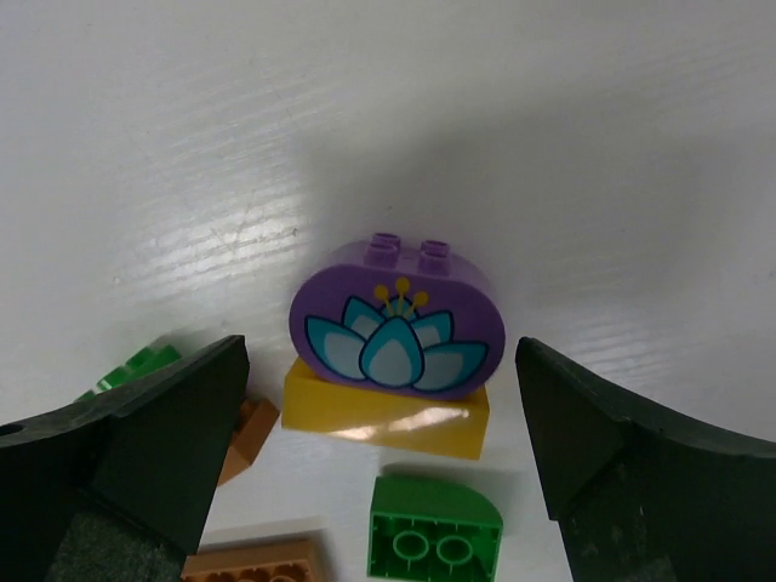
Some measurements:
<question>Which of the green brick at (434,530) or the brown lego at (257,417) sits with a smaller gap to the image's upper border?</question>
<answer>The brown lego.</answer>
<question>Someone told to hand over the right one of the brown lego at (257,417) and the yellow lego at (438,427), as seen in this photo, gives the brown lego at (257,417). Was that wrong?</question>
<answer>Yes.</answer>
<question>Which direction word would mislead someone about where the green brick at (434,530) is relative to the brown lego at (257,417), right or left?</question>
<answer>Left.</answer>
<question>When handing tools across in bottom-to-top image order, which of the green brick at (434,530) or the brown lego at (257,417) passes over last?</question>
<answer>The brown lego.</answer>
